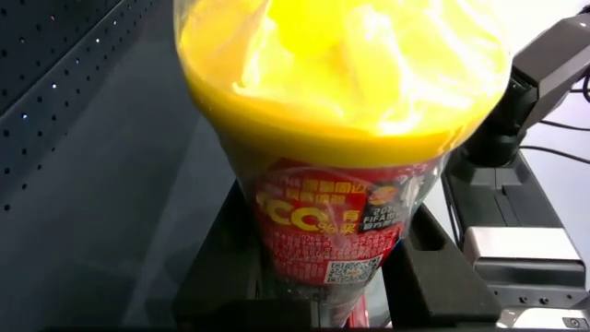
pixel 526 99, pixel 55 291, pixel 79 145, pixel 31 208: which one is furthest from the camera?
pixel 526 99

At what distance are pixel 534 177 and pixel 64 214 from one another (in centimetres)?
67.3

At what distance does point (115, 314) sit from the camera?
21.9cm

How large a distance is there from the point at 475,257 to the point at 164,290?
0.421m

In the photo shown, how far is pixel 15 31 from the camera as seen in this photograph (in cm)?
30.3

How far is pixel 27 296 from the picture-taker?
227mm

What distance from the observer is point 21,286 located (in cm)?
23.2

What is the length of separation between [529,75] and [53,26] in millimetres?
604

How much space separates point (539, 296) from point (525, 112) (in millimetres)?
263

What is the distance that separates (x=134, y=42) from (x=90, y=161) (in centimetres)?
26.6

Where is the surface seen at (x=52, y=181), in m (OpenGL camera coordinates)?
(-0.239, -0.007, -0.302)

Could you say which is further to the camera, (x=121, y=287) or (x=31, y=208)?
(x=31, y=208)

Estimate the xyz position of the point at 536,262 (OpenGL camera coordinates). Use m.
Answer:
(0.348, -0.126, -0.436)

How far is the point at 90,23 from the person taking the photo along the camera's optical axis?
406 millimetres

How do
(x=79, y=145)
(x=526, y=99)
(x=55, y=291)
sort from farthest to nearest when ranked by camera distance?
(x=526, y=99), (x=79, y=145), (x=55, y=291)

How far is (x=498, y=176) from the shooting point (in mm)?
524

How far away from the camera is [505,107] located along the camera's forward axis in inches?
17.61

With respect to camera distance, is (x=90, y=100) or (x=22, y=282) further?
(x=90, y=100)

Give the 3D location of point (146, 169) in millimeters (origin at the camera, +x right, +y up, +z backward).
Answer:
(-149, 4, -310)

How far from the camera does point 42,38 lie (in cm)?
33.3

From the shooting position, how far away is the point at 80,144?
337 mm

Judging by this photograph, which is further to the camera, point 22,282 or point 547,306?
point 547,306

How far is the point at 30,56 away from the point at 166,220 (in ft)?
0.776
